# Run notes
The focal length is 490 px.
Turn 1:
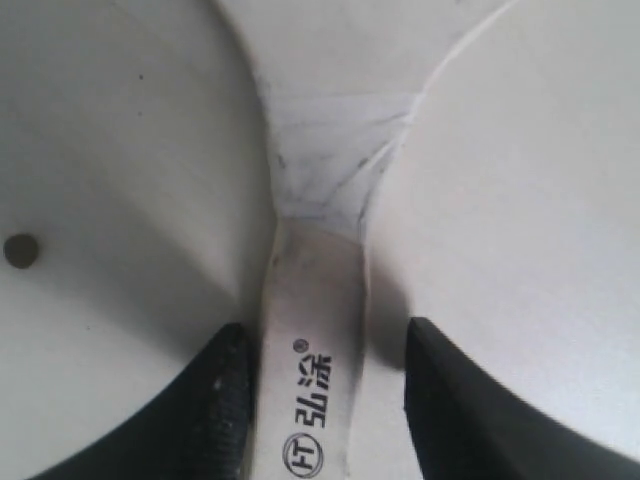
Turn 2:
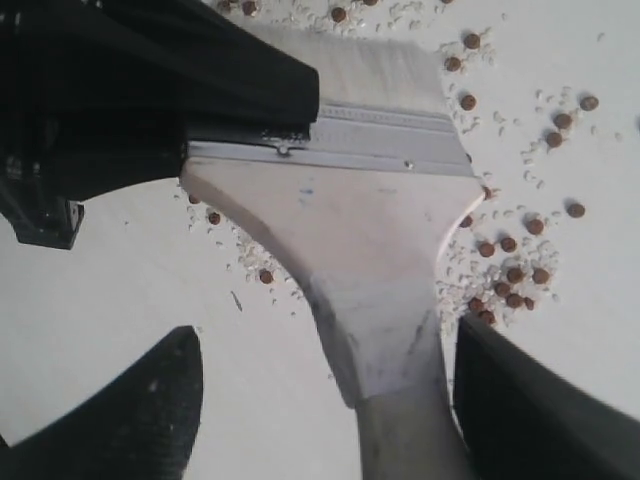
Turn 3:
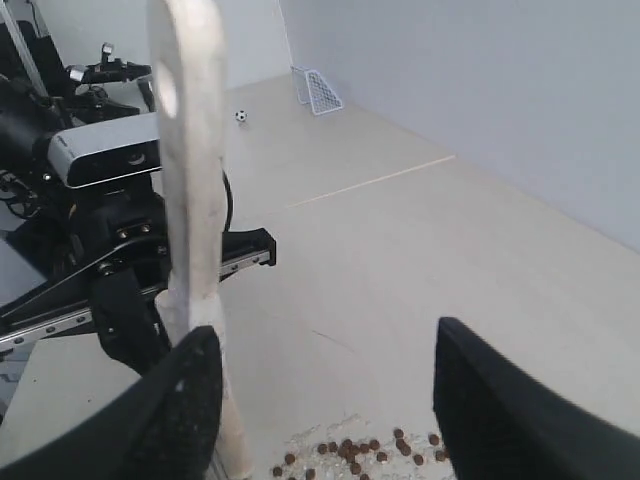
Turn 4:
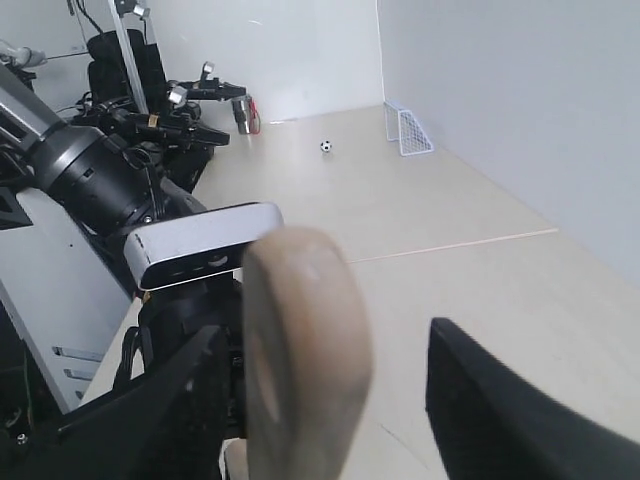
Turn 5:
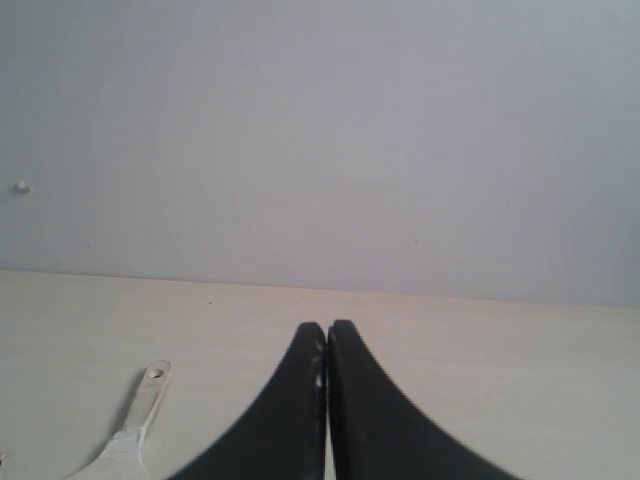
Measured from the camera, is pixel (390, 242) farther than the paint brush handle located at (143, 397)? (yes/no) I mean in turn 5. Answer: yes
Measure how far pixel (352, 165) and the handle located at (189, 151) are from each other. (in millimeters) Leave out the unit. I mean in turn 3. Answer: 814
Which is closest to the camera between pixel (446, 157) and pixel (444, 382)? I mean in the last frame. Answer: pixel (444, 382)
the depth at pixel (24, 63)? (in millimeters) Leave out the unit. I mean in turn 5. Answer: 614
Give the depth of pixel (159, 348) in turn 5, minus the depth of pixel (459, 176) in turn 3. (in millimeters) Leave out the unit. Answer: -243
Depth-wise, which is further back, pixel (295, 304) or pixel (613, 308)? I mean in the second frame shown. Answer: pixel (295, 304)
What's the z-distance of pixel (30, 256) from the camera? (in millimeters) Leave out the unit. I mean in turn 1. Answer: 113
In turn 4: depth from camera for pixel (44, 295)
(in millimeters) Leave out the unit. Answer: 1251
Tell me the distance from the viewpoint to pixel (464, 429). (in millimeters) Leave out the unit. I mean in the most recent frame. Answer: 452
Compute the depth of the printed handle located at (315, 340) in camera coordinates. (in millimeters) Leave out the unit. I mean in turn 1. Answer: 112
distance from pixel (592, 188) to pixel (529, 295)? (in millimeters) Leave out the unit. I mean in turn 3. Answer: 159
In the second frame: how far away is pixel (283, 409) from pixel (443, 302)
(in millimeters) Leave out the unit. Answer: 119
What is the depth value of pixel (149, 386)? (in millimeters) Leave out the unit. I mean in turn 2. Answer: 88
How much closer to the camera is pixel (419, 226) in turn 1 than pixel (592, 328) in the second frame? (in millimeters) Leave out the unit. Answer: 134
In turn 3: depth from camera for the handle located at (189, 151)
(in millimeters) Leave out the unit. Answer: 115
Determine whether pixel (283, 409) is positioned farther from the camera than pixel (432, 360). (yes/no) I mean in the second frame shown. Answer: yes
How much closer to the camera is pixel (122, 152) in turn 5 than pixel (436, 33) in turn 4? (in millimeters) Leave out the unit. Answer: 509
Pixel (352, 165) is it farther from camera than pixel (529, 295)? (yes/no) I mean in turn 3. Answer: yes
